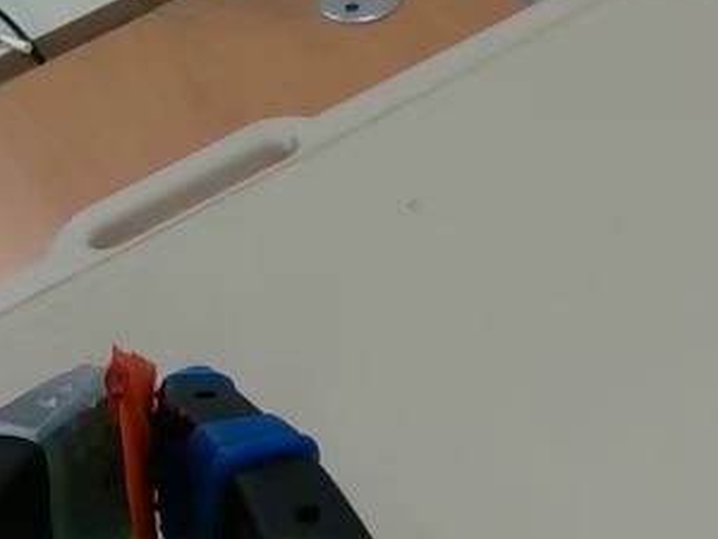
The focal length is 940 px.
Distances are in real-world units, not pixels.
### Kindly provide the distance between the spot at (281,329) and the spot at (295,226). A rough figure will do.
around 5 centimetres

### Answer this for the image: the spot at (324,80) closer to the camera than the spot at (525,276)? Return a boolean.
false

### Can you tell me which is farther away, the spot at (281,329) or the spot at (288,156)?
the spot at (288,156)

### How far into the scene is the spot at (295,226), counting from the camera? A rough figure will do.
around 39 centimetres

